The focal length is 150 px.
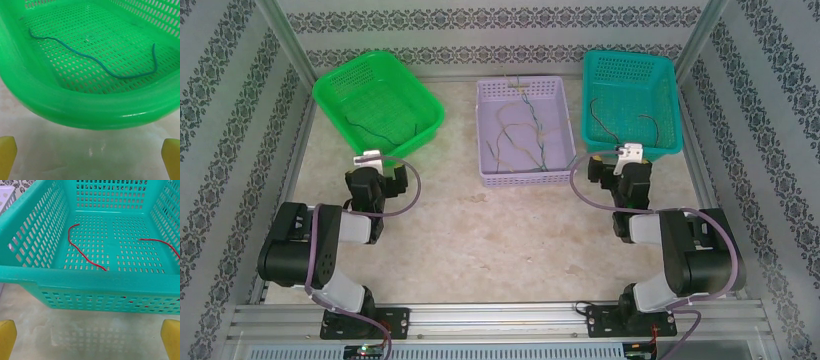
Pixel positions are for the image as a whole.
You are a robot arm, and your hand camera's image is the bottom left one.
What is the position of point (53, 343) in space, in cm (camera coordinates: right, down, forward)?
(-4.2, 8.3, 16.4)

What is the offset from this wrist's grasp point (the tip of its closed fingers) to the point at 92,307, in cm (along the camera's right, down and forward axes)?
(0.3, 0.8, 8.2)

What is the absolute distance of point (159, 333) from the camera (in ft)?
0.572

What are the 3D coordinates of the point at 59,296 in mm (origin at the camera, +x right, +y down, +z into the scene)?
(-29, 26, 143)

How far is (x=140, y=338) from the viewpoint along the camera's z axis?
170 mm

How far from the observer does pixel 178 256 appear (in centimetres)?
23.4

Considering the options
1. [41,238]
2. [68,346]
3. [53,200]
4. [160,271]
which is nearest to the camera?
[68,346]

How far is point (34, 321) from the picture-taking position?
18.1cm

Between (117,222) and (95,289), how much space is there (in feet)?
0.962

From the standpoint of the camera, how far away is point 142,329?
177 mm

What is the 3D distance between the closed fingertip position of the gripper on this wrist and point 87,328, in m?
0.091

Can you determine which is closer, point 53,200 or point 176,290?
point 176,290

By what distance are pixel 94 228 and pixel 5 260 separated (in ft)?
0.762

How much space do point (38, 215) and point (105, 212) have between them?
21.9cm

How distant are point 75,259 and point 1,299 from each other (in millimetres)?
127

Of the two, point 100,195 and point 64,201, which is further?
point 100,195

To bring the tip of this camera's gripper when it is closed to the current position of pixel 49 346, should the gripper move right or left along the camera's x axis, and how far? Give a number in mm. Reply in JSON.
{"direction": "left", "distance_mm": 44}

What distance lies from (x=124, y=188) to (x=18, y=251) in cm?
30.5

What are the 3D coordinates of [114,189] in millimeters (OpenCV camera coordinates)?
(58, -192, 350)

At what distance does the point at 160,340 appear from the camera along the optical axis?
0.169 m

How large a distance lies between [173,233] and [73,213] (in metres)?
0.232

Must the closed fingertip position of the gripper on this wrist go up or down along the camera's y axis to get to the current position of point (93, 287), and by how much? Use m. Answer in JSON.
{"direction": "up", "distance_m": 0.025}

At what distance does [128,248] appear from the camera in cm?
28.1

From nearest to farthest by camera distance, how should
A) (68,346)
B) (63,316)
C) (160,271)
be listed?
(68,346) < (63,316) < (160,271)

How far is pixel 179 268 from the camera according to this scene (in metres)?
0.232

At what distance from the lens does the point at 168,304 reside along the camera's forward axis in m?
0.149

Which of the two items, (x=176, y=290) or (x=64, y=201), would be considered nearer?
(x=176, y=290)
